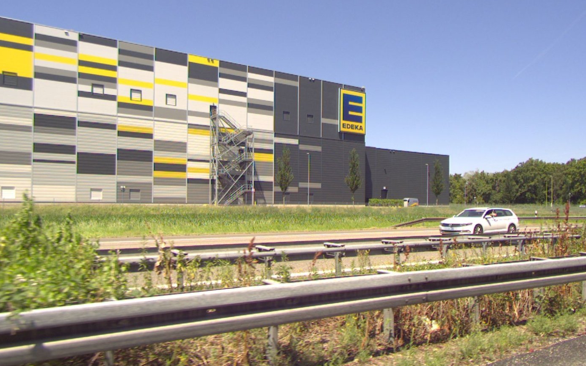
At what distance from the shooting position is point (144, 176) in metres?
74.0

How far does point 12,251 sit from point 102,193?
7320 cm

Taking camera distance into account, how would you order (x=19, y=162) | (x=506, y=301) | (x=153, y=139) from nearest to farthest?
(x=506, y=301), (x=19, y=162), (x=153, y=139)

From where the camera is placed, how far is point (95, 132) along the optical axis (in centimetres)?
6973

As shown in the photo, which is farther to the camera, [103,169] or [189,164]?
[189,164]

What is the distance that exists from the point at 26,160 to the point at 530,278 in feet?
244

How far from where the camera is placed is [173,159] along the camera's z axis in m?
77.2

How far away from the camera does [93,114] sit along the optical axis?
69.6m

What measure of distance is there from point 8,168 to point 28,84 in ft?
43.1

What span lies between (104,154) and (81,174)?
4965 millimetres

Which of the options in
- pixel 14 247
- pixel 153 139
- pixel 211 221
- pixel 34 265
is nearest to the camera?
pixel 34 265

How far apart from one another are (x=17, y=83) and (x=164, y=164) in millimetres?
26030

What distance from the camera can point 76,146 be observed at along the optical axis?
68.1 meters

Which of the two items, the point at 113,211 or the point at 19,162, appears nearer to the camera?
the point at 113,211

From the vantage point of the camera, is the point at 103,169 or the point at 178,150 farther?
the point at 178,150

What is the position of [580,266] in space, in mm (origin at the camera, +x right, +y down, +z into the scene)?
(3779, 1065, 5699)

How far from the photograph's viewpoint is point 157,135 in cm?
7554

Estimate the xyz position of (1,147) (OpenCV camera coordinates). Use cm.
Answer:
(-4499, -530, 6208)

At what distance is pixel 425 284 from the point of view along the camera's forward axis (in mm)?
4147

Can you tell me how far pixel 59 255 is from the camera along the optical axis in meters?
3.11

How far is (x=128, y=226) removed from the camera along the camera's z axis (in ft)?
85.2

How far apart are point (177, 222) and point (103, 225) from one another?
5812 mm

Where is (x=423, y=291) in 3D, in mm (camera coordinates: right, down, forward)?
(1245, 1007, 4057)
